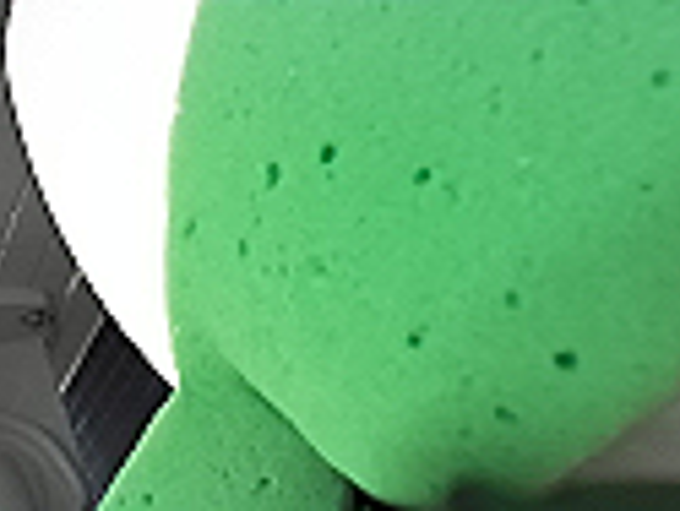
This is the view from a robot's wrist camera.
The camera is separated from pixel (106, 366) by 100.8 centimetres.
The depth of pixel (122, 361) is 97.8 centimetres.
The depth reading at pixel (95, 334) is 106.7 centimetres.
